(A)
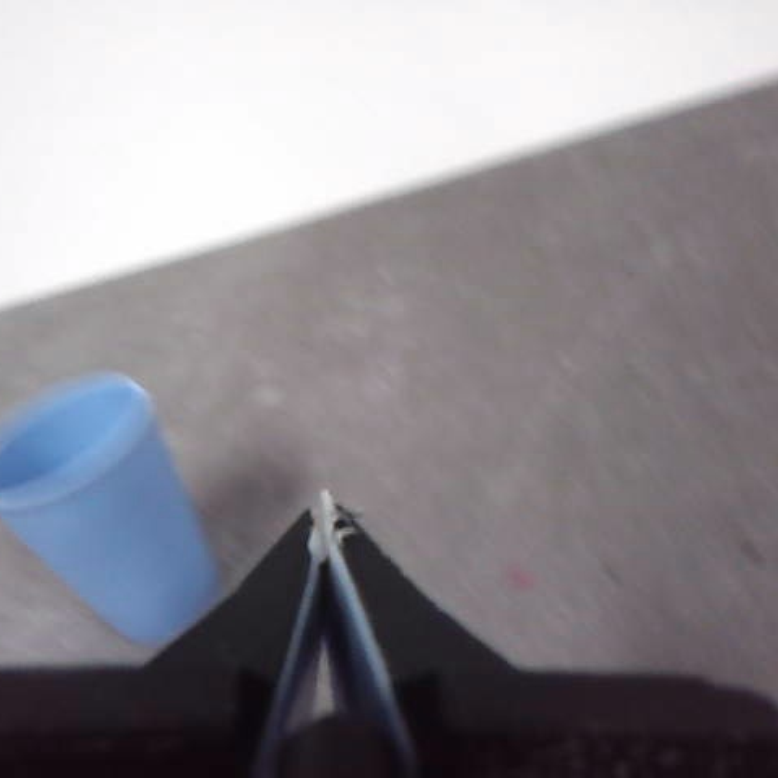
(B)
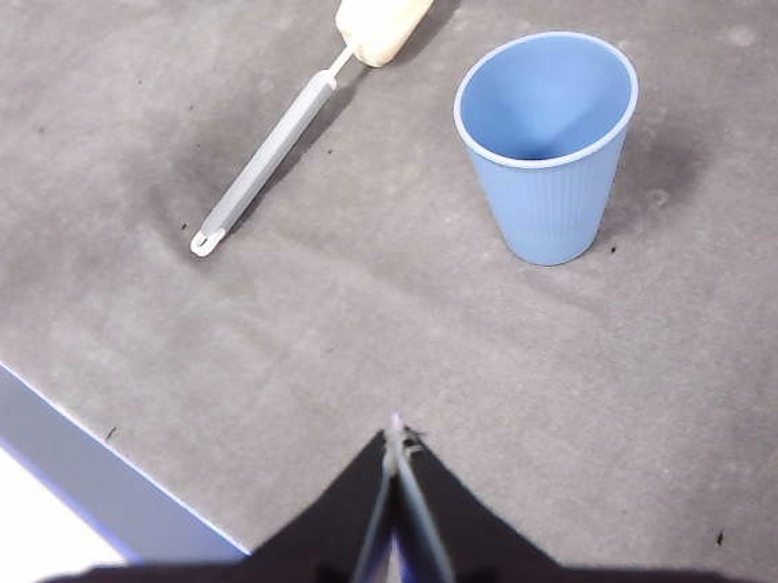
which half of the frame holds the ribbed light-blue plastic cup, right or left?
Right.
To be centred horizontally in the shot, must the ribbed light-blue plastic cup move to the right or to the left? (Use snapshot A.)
Right.
